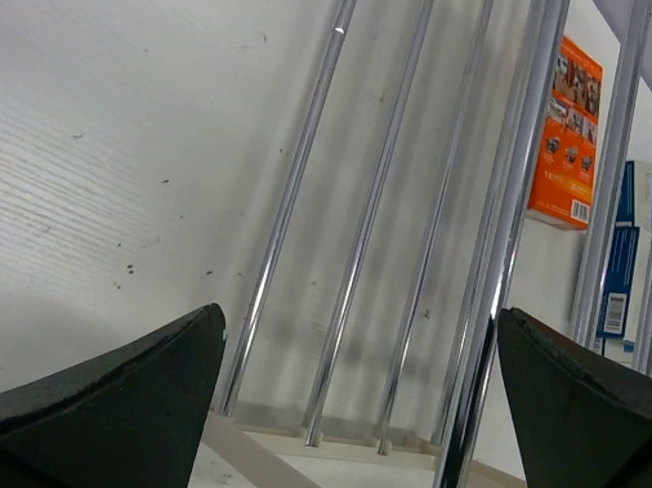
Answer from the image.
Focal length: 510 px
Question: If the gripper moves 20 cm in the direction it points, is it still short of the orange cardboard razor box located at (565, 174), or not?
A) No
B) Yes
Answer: B)

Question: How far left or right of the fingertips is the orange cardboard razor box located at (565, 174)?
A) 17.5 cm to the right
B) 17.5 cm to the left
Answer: A)

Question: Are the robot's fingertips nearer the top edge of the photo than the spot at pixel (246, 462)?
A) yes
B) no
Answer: A)

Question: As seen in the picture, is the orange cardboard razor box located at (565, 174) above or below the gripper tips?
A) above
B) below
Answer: A)

